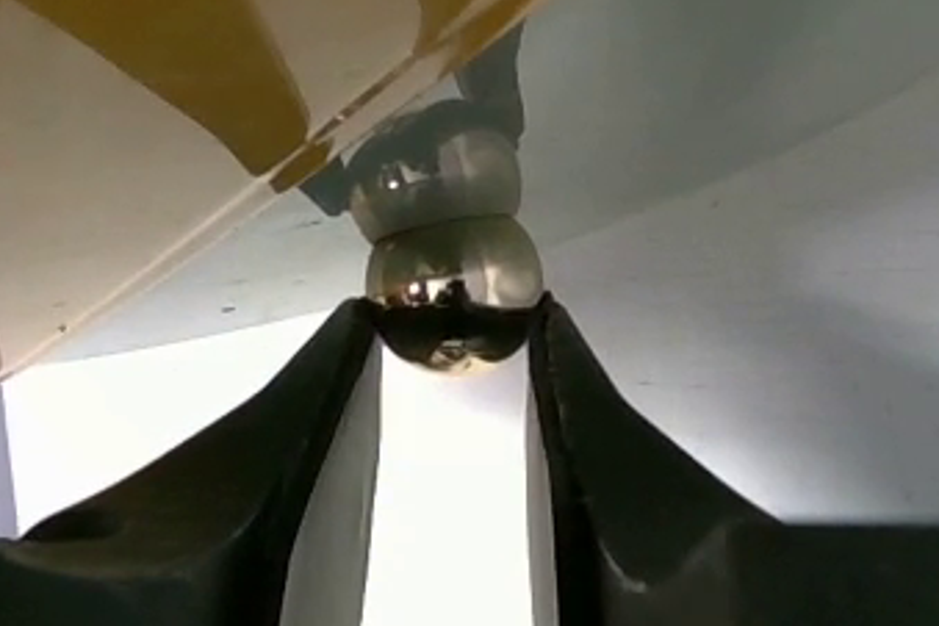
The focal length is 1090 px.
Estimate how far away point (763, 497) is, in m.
0.178
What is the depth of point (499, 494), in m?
0.244
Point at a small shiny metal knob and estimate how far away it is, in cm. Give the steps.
Location: (458, 283)
Endpoints: (381, 314), (540, 279)
Size in the image = √((540 − 381)² + (314 − 279)²) = 163 px
Real size ≈ 2.1 cm
Depth = focal length × real size / size in the image = 1090 × 2.1 / 163 = 14.0 cm
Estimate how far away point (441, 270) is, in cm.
13.3
